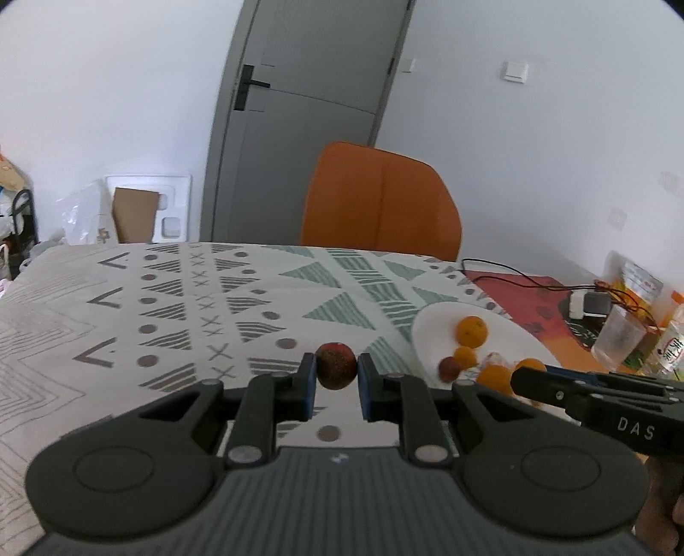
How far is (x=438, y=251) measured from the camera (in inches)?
32.82

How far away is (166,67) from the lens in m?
1.035

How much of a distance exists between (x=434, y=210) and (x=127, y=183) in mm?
1377

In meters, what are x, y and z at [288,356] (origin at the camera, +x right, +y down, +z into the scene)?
(-0.044, 0.062, 0.273)

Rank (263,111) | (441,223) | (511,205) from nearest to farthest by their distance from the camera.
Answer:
(441,223), (511,205), (263,111)

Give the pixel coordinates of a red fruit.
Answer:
(335,364)

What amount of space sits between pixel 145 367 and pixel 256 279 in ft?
0.594

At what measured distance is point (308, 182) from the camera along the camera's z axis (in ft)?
5.350

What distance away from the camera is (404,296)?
0.427 meters

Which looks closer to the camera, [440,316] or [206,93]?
[440,316]

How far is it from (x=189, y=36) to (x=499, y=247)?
159.2 centimetres

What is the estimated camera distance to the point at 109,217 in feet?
3.831

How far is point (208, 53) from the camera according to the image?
42.47 inches

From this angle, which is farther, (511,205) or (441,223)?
(511,205)

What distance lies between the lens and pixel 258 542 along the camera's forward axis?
36 mm

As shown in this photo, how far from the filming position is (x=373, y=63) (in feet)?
4.580

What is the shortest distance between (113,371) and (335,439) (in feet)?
0.598

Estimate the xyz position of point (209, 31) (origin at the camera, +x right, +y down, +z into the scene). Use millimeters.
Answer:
(-594, -1166, 1015)
